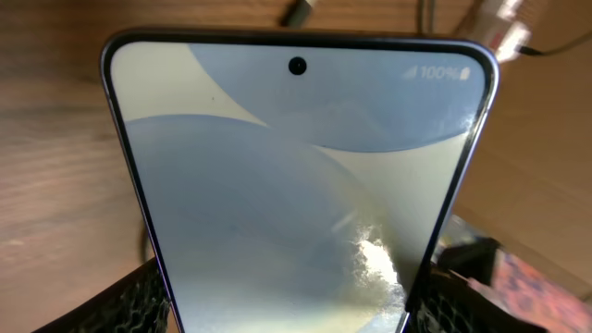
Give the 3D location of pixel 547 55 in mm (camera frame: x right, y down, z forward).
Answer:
(563, -252, 668)

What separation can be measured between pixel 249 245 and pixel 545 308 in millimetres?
1071

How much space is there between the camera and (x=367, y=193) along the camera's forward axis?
0.235 ft

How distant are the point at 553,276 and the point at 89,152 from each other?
1.03m

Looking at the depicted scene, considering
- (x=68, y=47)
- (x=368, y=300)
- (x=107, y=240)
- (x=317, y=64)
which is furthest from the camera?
(x=107, y=240)

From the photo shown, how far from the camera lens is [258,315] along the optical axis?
9.5cm

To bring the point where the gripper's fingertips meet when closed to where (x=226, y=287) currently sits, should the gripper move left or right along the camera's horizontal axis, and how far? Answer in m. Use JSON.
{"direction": "left", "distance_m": 0.020}

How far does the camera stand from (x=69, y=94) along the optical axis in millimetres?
129

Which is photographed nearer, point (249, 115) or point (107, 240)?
point (249, 115)

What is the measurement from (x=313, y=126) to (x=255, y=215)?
1.09 inches

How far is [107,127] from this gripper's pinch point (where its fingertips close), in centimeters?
12.0

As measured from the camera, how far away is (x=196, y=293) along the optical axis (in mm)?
89

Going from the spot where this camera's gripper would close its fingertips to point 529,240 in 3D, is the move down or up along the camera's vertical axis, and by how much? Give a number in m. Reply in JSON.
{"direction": "down", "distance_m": 0.159}

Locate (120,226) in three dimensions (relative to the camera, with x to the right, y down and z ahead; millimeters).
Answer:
(-111, 37, 189)

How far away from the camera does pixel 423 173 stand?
0.224 ft

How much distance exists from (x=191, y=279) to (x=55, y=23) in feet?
0.36

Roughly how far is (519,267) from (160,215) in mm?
1036

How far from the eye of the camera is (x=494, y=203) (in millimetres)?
824

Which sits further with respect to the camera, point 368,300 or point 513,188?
point 513,188

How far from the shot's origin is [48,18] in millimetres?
111

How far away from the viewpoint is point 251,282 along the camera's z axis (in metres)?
0.09

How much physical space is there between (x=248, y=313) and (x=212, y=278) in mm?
18

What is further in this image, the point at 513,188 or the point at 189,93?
the point at 513,188

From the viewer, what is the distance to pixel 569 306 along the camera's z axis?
77.4cm

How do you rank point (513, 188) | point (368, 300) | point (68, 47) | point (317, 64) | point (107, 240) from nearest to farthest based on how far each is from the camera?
point (317, 64) < point (368, 300) < point (68, 47) < point (107, 240) < point (513, 188)

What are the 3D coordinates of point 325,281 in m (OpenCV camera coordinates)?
(0.008, 0.033, 0.086)

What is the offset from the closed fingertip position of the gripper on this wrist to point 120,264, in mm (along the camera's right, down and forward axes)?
(-122, 34, 113)
